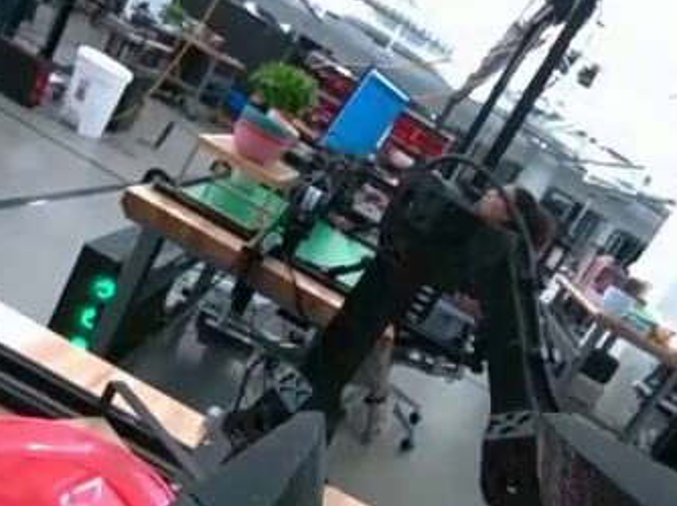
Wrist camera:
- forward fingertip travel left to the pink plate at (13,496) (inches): 8.8
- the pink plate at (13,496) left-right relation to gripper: left
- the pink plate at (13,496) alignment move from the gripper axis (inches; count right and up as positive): -8.8, -6.5
